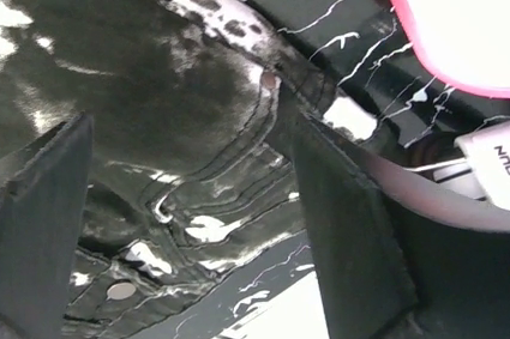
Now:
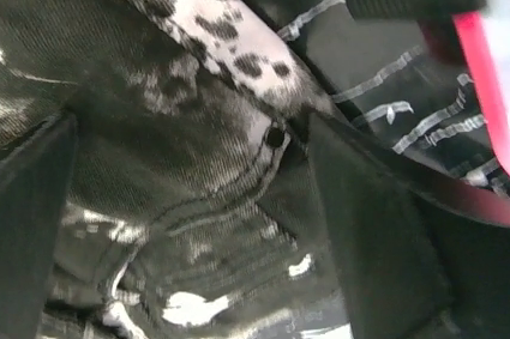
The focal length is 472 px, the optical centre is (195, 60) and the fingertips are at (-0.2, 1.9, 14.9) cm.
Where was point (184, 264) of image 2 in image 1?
[208, 197]
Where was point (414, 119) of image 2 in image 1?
[361, 44]
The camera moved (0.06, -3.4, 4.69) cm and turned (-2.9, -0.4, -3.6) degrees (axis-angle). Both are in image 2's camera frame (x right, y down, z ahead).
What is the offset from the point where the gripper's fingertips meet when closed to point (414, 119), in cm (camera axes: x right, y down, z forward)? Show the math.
Same point in image 1: (361, 44)
Lens distortion: small
Without the rotation = (361, 44) rotated by (2.9, 0.4, 3.6) degrees = (367, 31)
Disparity in y = 31 - 119 = -88 px
Pixels from centre = 31 - 60 = -29 px
Depth = (focal length × move down - pixels from centre × move ahead) / disparity = (472 × (-3.4) - (-29) × 4.69) / (-88) = (-1604.8 - (-136.01)) / (-88) = -1468.79 / (-88) = 16.7 cm
Right of the camera = (x - centre x) × depth / focal length = (414 - 195) × 16.7 / 472 = 7.7 cm
Down from the camera = (y - centre y) × depth / focal length = (119 - 60) × 16.7 / 472 = 2.1 cm
From the fingertips = (right, down, depth) - fingertips = (7.7, 2.1, 16.7) - (-0.2, 1.9, 14.9) = (7.9, 0.2, 1.8) cm
Between the fingers? no
